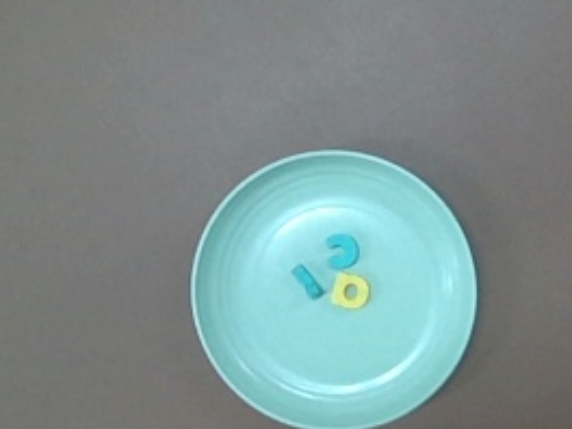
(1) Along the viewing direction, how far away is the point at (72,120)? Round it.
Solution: 63 centimeters
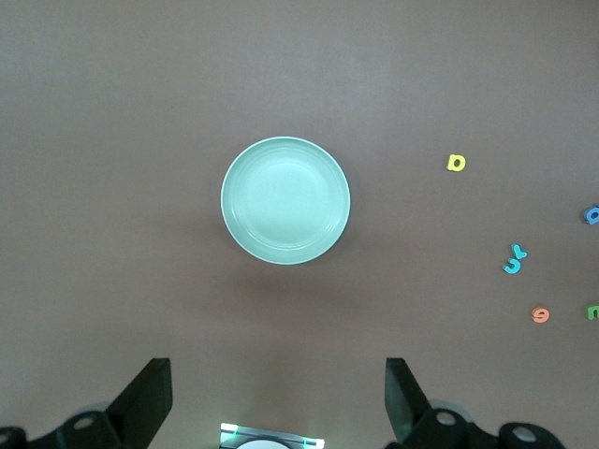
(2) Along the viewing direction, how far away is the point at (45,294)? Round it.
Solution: 63 centimeters
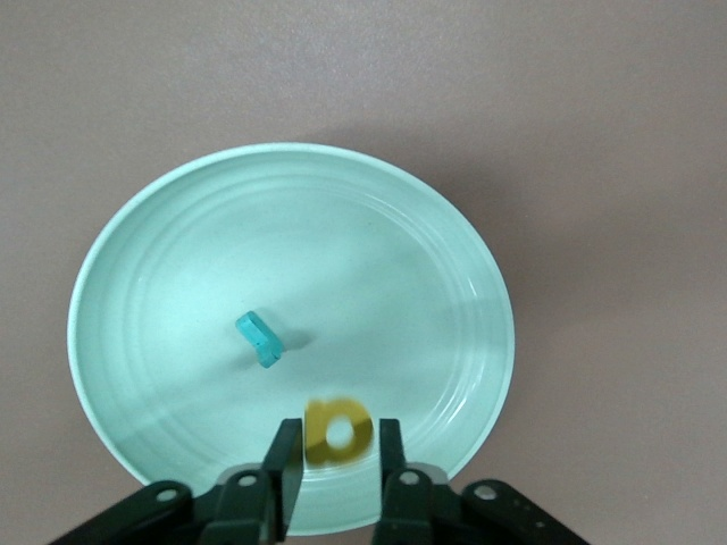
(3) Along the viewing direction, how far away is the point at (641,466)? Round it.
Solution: 26 centimeters
